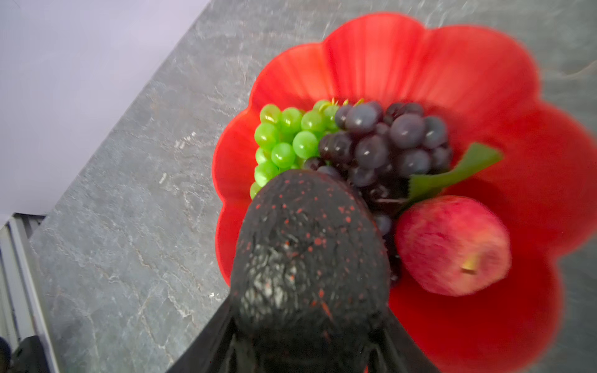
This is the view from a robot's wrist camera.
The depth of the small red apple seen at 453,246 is 4.3 in.
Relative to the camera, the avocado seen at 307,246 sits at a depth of 2.4 in.
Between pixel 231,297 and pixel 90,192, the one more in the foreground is pixel 231,297.
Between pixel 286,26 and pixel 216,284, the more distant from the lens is pixel 286,26.
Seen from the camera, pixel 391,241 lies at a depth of 5.8 in.
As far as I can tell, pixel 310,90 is 8.5 in from the camera.
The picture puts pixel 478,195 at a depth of 6.0 in.
